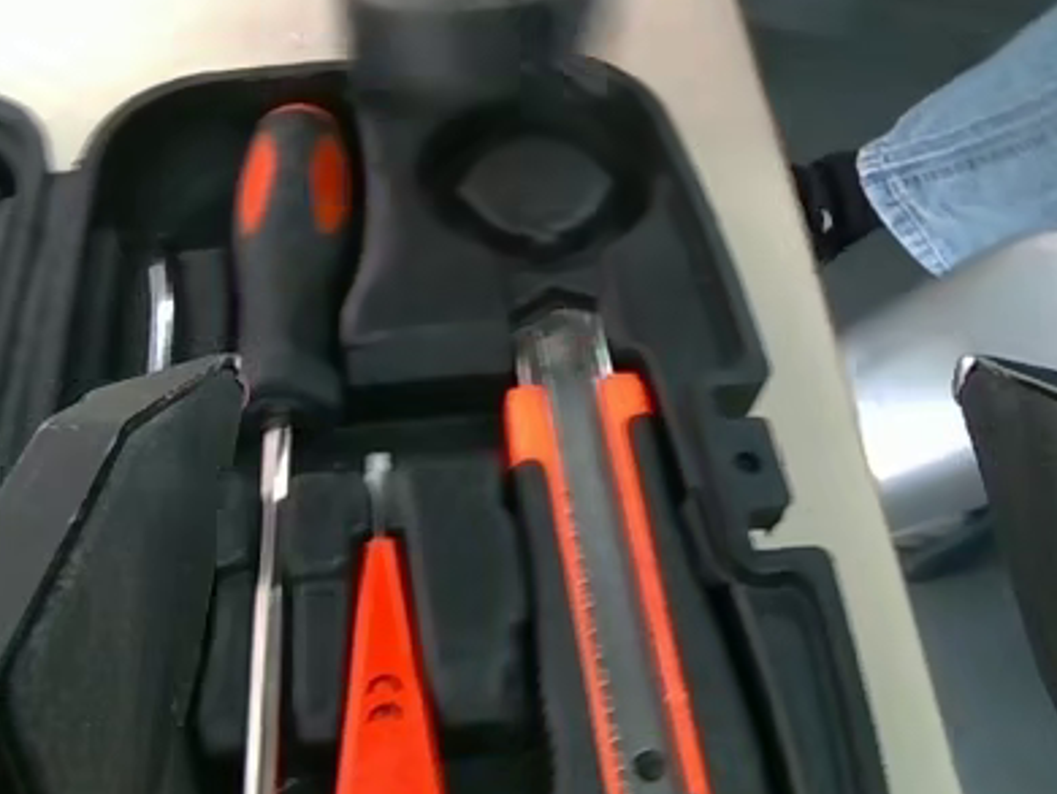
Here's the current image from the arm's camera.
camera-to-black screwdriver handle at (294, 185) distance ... 24.1 cm
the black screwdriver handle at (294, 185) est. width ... 2.4 cm
